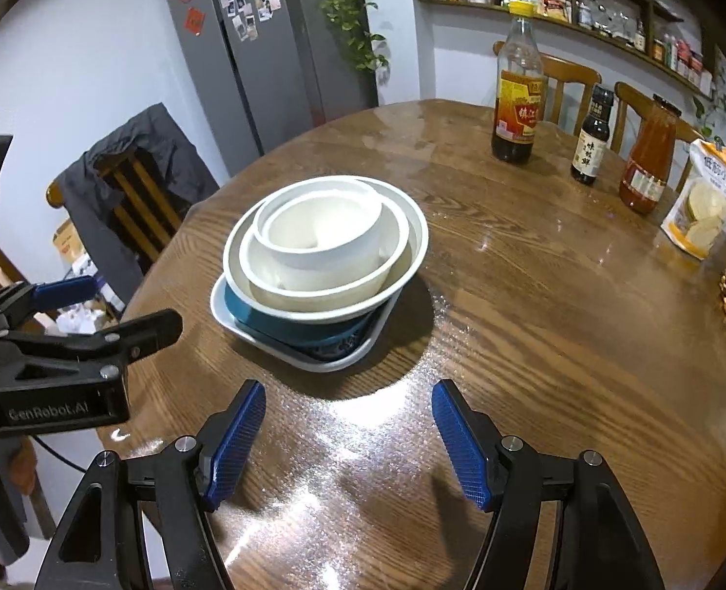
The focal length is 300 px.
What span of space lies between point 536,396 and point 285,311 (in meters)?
0.179

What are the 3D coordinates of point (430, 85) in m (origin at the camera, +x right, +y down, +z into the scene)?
(0.344, -1.027, 1.188)

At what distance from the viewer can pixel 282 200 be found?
20.5 cm

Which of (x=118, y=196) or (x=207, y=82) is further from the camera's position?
(x=207, y=82)

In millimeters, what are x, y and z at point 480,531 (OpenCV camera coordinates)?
(74, 144, 131)

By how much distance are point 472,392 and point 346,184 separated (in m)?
0.171

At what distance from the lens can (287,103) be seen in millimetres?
1060

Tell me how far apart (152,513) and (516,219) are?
43.5cm

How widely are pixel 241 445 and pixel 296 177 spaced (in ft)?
1.228

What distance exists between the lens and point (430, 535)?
0.134 meters

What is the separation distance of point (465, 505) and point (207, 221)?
1.342 feet

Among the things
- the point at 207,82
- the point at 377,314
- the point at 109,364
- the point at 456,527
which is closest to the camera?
the point at 109,364

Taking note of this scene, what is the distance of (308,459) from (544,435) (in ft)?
0.531

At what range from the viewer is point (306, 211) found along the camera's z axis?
20.9 cm

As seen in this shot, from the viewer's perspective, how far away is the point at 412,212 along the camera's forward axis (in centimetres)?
20.0

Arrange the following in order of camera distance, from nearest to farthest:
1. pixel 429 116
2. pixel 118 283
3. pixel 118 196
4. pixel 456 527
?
pixel 456 527
pixel 429 116
pixel 118 196
pixel 118 283

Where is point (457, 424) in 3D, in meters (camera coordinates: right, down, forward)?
(0.031, 0.042, 0.088)

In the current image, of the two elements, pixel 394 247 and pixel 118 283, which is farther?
pixel 118 283

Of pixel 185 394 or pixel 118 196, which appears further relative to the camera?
pixel 118 196

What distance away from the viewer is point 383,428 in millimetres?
182

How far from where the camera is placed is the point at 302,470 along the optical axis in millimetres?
168

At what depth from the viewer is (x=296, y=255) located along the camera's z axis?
0.524 feet

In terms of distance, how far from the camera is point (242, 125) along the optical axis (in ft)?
4.258
